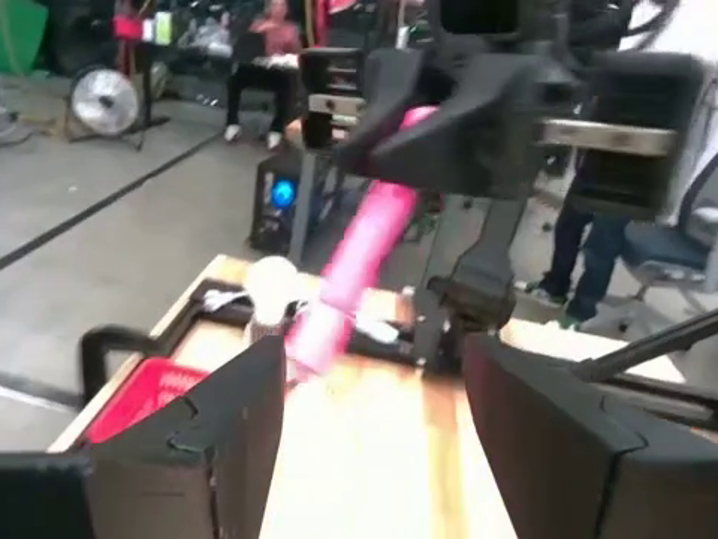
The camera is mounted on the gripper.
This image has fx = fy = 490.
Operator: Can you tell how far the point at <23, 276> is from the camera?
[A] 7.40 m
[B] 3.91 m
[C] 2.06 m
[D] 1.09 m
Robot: [C]
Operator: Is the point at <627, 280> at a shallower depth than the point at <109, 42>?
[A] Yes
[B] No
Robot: [A]
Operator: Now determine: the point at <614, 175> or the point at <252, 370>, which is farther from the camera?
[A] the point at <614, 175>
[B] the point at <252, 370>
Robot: [A]
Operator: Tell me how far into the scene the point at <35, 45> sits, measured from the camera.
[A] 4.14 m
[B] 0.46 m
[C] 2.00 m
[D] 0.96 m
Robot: [A]
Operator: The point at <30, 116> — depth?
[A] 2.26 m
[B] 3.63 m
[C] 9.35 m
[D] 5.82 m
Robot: [B]
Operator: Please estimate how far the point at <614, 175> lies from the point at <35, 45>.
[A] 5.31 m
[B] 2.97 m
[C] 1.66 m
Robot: [A]
